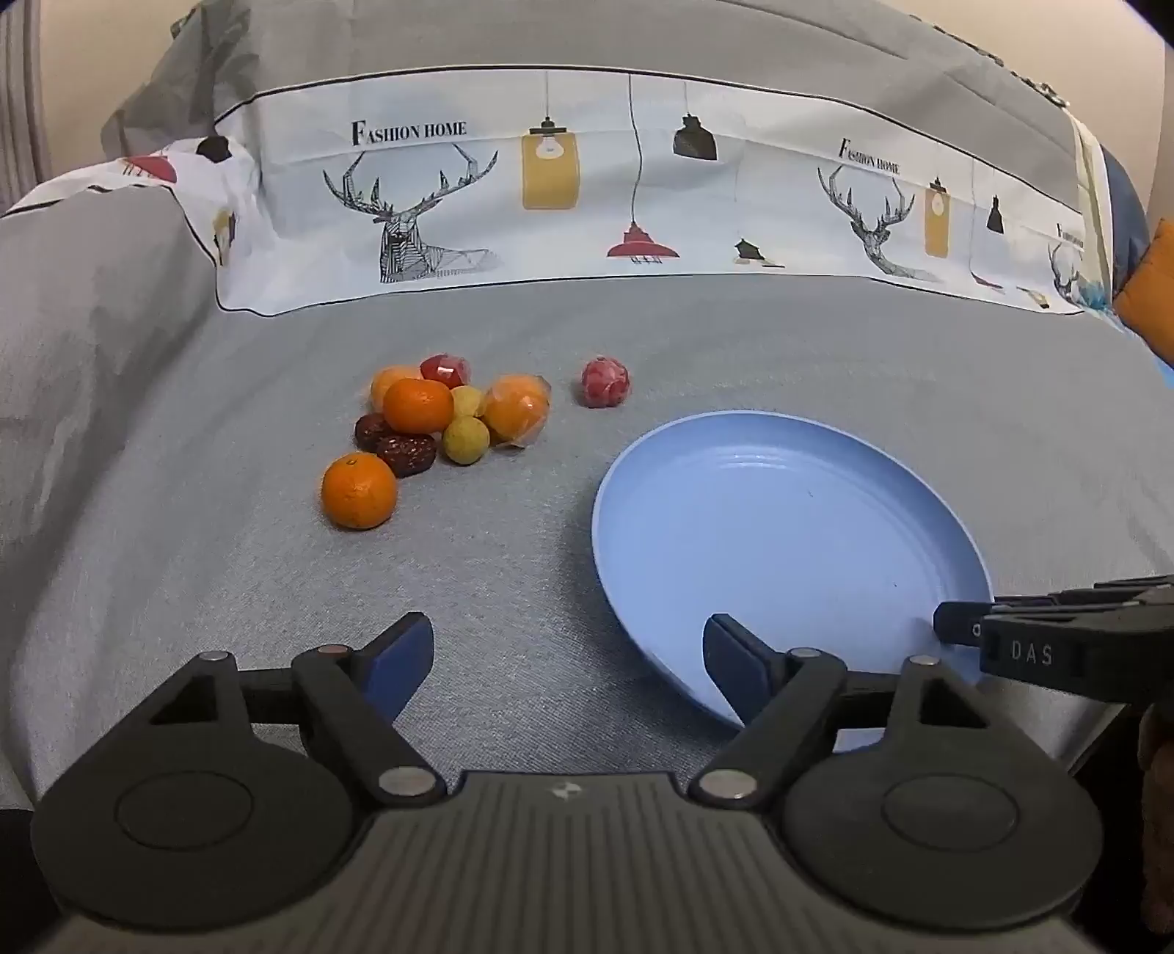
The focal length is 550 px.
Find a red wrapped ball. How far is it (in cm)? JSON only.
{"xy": [606, 382], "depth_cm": 34.8}
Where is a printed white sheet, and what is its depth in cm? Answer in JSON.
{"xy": [588, 184], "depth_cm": 53.1}
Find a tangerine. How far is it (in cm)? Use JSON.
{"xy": [419, 406], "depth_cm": 29.4}
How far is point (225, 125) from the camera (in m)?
0.43
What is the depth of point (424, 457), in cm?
30.2
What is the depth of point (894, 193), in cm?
61.0
